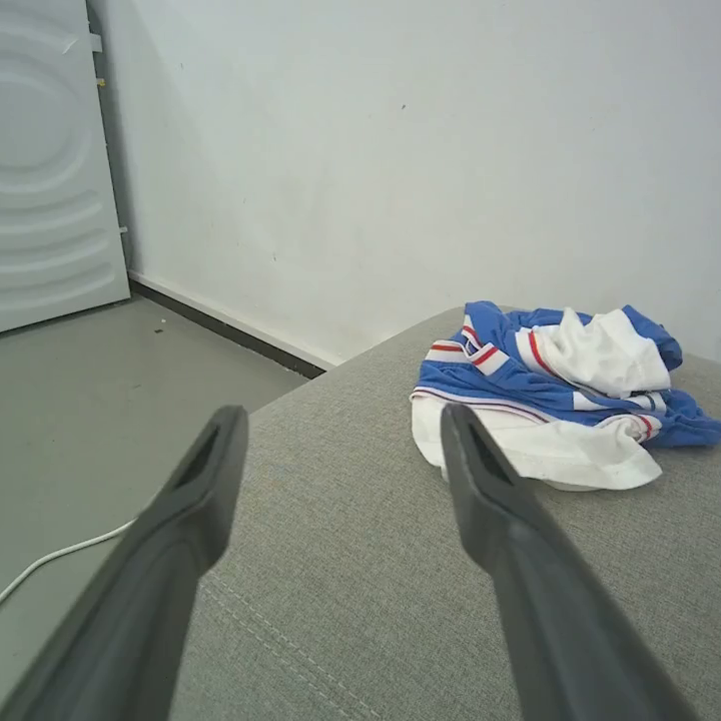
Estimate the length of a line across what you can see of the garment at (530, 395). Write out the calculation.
Physical size ≈ 19.7 cm
Edges: (413, 392), (693, 400)
Size in pixels = √((693 - 413)² + (400 - 392)²) = 280 px
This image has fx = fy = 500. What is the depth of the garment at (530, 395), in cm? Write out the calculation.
Depth = focal length · physical size / size in pixels = 500 · 19.7 / 280 = 35.2 cm
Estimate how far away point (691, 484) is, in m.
0.30
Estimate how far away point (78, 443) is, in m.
0.91
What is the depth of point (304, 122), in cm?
90.2
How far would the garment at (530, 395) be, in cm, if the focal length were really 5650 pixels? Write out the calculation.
Depth = focal length · physical size / size in pixels = 5650 · 19.7 / 280 = 397.5 cm
